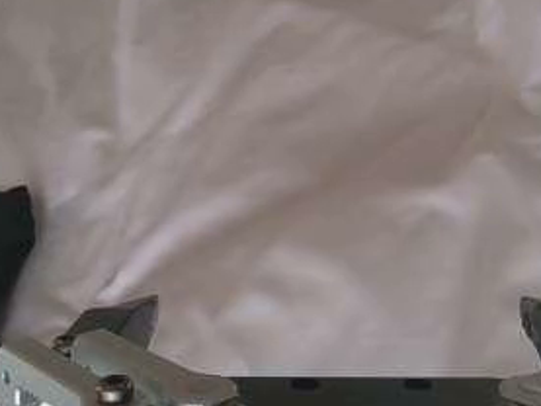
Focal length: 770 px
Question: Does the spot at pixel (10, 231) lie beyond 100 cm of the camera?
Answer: no

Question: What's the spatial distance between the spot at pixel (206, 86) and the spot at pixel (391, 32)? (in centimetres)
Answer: roughly 14.0 cm

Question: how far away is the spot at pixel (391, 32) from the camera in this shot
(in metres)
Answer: roughly 0.515 m

